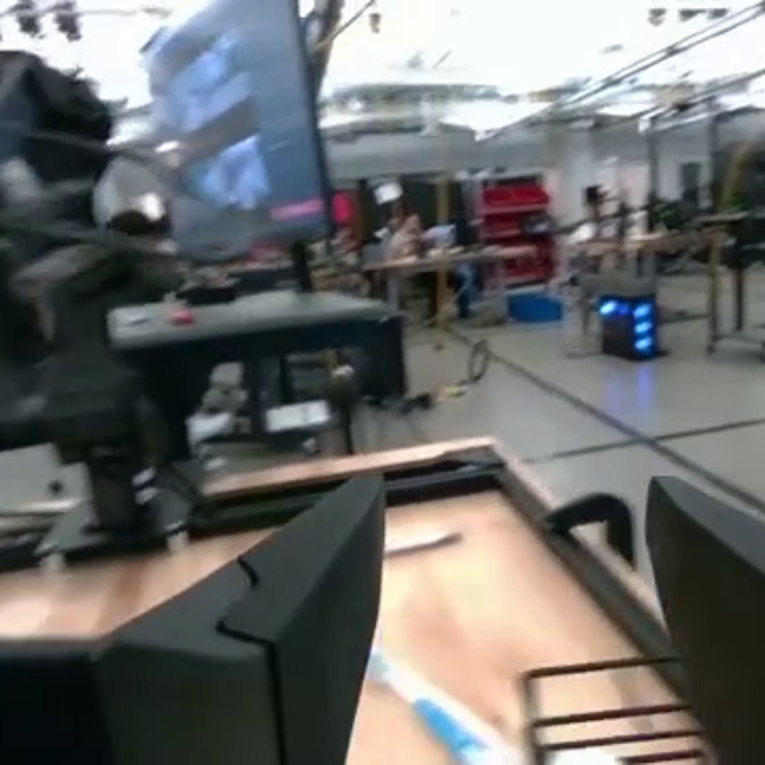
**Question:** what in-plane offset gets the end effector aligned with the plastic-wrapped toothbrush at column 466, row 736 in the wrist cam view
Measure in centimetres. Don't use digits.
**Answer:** Left by zero centimetres, down by twenty-five centimetres.

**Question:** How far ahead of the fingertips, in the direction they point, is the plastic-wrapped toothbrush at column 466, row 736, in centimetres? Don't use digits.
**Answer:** Eighteen centimetres.

